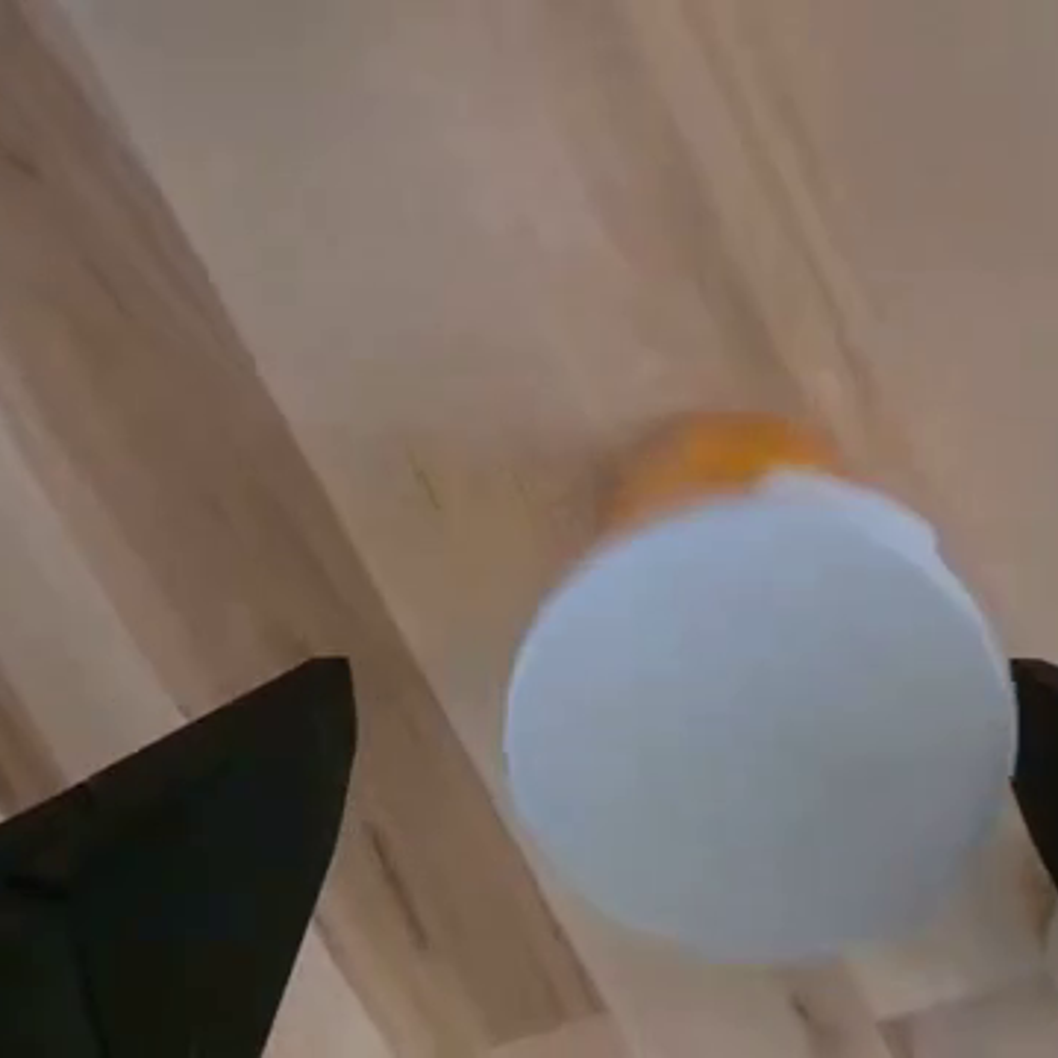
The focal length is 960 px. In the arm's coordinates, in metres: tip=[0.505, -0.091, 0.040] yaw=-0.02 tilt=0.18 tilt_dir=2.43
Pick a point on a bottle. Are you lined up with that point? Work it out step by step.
Bottle: pixel (762, 706)
Where the gripper would land: (688, 694)
Offset right in the picture ≈ 0.007 m
Offset up in the picture ≈ 0.010 m
Picture right, in the arm's axes = (cos(yaw), sin(yaw)) = (cos(-0.02), sin(-0.02)) = (1.000, -0.020)
Picture up, in the arm's axes = (-sin(yaw), cos(yaw)) = (0.020, 1.000)
Move = offset right × picture right + offset up × picture up = 0.007 × (1.000, -0.020) + 0.010 × (0.020, 1.000) = (0.007, 0.010) m
Target = tip + move = (0.505, -0.091) + (0.007, 0.010) = (0.512, -0.081) m
Distance to move = √(0.007² + 0.010²) = 0.012 m
Lined up (within 0.02 m)? 0.012 < 0.02, so yes
